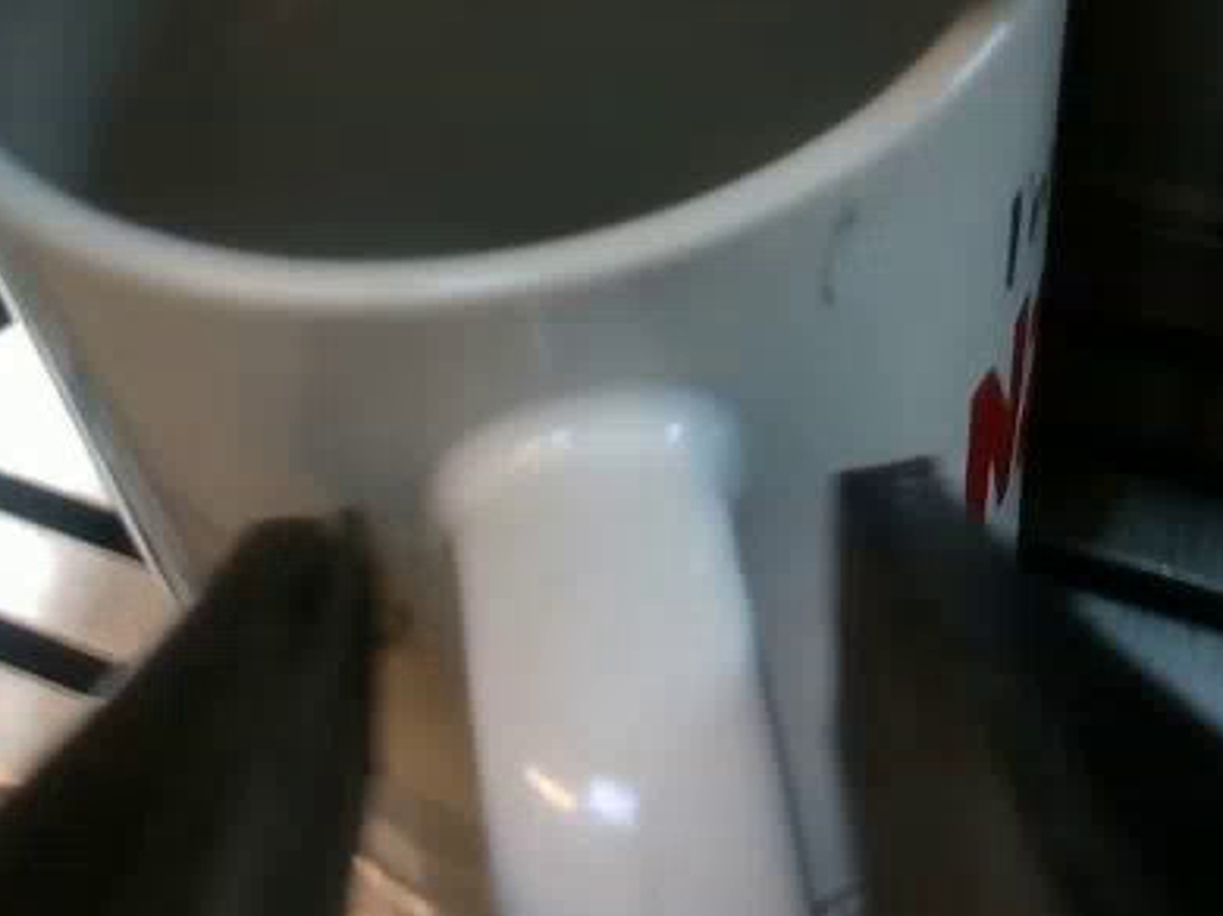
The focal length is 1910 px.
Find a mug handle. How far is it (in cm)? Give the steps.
Location: (625, 754)
Edges: (468, 690), (753, 648)
Span in the image = √((753 - 468)² + (690 - 648)²) = 288 px
Actual span ≈ 1.6 cm
Distance = focal length × actual span / span in the image = 1910 × 1.6 / 288 = 10.6 cm
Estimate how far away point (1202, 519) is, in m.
0.206
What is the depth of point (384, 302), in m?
0.107
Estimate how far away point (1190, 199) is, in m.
0.233
